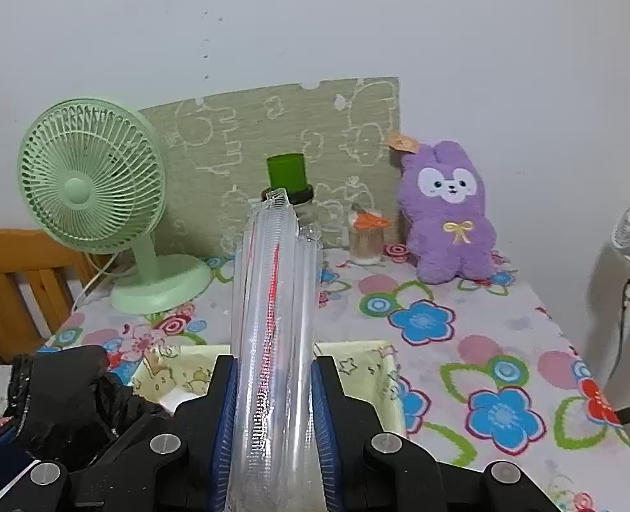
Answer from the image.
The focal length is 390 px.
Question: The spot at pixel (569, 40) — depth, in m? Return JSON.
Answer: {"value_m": 0.517}

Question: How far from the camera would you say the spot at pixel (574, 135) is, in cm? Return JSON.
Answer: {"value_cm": 59.0}

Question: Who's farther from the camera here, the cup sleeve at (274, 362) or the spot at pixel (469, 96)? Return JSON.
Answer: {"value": "spot at pixel (469, 96)"}

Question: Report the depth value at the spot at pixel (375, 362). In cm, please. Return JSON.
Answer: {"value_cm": 29.0}

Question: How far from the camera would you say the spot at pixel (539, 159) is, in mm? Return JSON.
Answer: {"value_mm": 614}

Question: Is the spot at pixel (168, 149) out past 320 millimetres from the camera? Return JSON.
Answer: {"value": true}

